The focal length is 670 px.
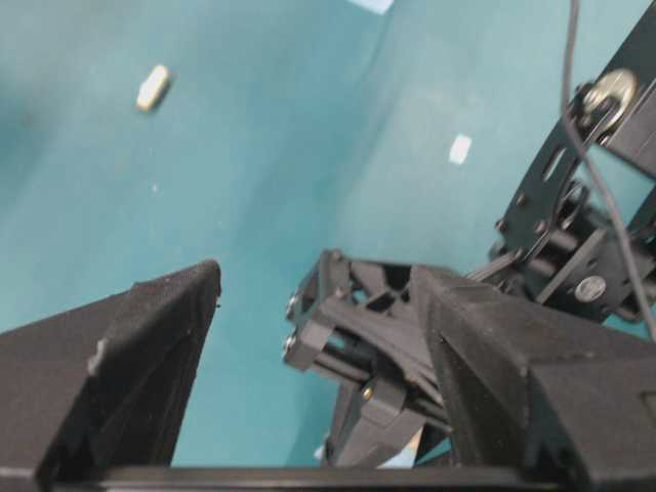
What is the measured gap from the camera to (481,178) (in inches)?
16.74

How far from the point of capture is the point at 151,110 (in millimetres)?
370

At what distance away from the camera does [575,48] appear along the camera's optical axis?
1.557ft

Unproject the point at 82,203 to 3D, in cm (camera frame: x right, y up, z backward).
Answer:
(-12.6, 2.7, -34.7)

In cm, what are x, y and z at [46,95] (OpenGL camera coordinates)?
(-14.8, 8.5, -35.5)

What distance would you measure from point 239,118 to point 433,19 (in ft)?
0.509

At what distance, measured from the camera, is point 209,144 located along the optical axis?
0.376 meters

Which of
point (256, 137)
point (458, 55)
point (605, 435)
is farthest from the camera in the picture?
point (458, 55)

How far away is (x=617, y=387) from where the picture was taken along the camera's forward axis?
0.079 metres

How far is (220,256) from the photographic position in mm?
363

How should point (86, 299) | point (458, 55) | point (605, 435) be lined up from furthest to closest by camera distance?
1. point (458, 55)
2. point (86, 299)
3. point (605, 435)

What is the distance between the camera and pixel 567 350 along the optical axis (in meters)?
0.088

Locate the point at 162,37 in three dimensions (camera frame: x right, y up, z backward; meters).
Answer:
(-0.093, 0.125, -0.382)

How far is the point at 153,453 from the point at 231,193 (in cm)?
26.6

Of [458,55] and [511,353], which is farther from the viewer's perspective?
[458,55]

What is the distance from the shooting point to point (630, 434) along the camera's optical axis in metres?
0.071

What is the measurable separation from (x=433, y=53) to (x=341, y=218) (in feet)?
0.441

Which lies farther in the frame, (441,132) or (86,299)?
(441,132)

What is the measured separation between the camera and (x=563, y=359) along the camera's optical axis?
0.278ft

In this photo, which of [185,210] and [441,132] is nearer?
[185,210]

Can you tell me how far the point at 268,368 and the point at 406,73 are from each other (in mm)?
208

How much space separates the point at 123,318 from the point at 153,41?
0.317m
